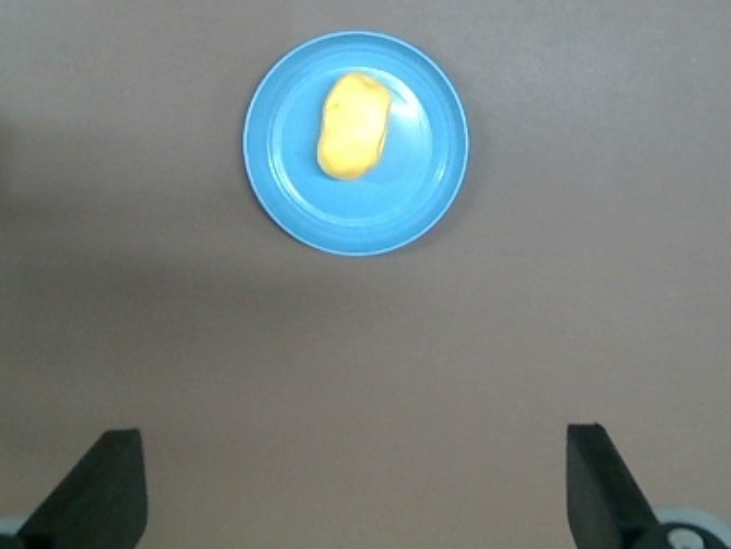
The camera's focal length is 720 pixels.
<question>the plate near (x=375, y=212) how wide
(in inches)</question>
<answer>I'd put it at 7.9in.</answer>
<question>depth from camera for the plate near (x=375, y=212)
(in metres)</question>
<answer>That's 0.656m.</answer>
